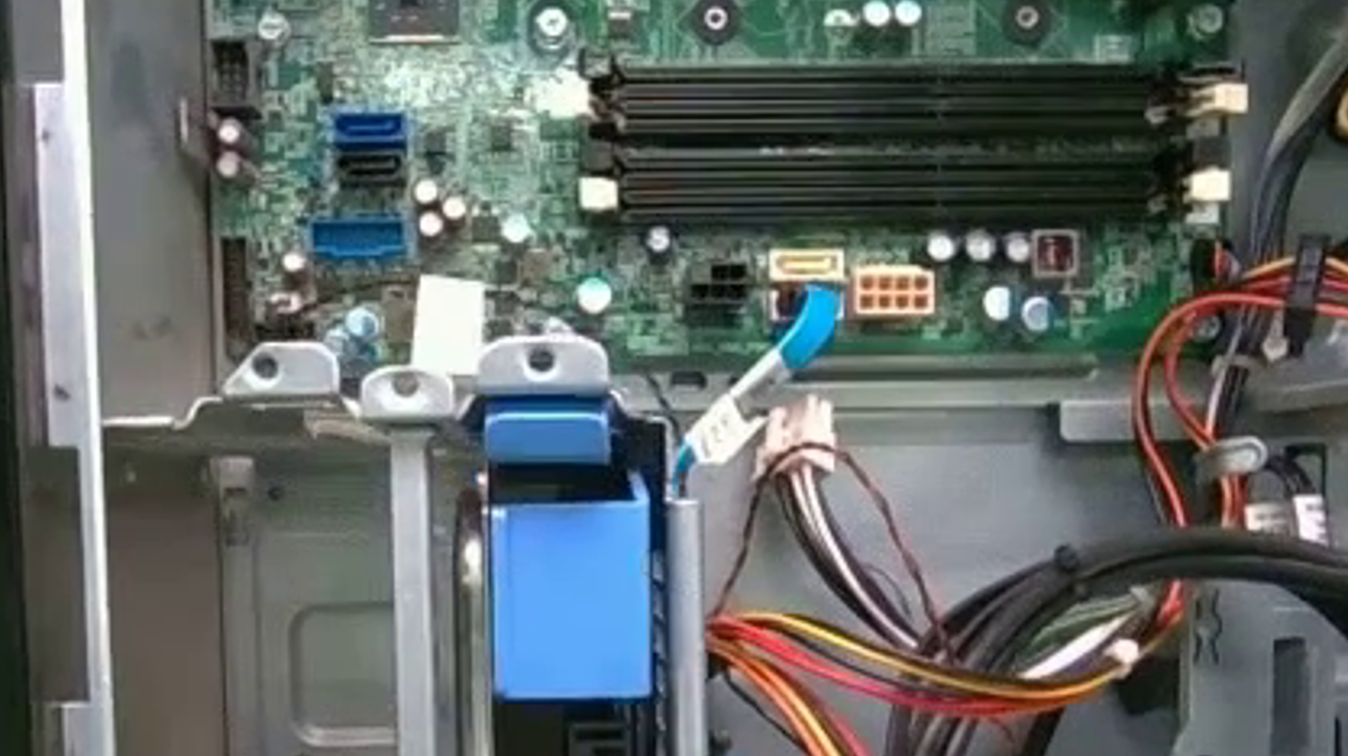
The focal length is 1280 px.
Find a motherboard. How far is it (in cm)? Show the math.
Position in the image: (609, 56)
Edge pixels: (211, 72), (1217, 72)
Apparent span = 1217 - 211 = 1006 px
True span ≈ 23.6 cm
Distance from the camera = focal length * true span / apparent span = 1280 * 23.6 / 1006 = 30.0 cm
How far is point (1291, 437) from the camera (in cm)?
28.8
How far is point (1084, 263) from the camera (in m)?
0.310
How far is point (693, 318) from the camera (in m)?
0.309
